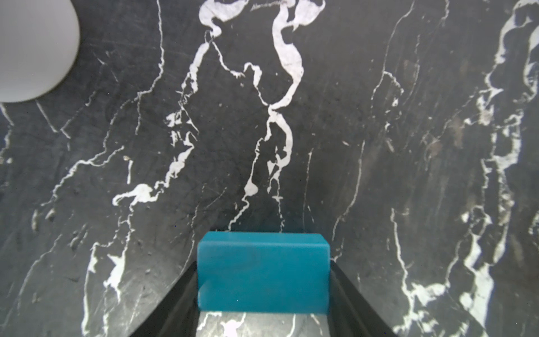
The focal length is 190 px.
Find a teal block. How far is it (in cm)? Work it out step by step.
Position in the image: (261, 271)
Edge pixels: (197, 271), (329, 274)
Apparent size = sqrt((329 - 197)**2 + (274 - 271)**2) = 132 px
True size ~ 5.7 cm
Depth = focal length * true size / apparent size = 190 * 5.7 / 132 = 8.2 cm
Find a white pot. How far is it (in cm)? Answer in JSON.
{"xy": [40, 33], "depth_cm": 8.8}
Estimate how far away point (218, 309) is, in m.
0.082
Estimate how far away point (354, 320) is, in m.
0.067
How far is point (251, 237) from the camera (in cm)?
8.6
